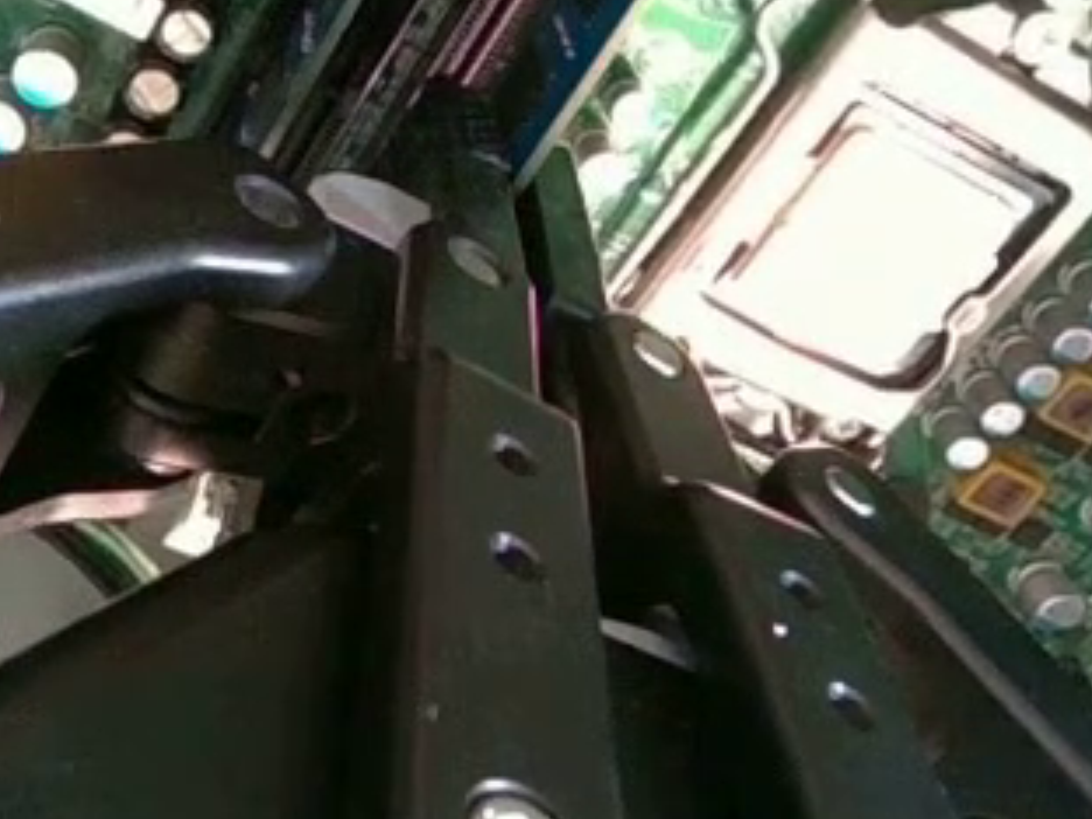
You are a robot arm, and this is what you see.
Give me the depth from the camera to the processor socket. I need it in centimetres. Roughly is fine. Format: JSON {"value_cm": 18}
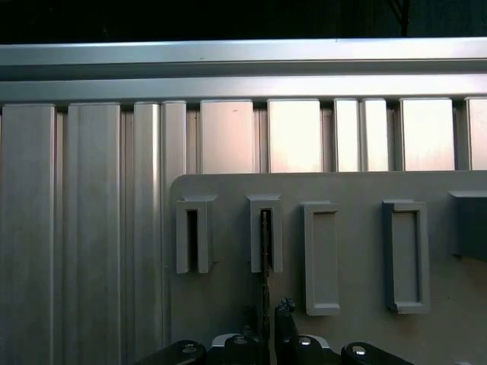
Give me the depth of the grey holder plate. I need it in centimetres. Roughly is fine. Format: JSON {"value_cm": 17}
